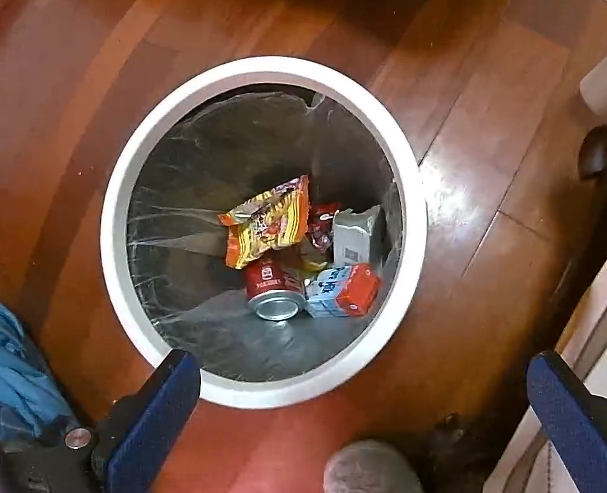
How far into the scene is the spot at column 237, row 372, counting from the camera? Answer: 29.0 cm
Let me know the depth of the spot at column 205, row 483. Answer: 56.0 cm
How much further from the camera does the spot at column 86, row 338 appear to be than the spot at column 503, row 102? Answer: 15.5 cm
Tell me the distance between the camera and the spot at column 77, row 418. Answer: 64.1 cm
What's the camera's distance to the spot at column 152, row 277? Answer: 32.8 cm
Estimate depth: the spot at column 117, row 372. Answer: 61.8 cm
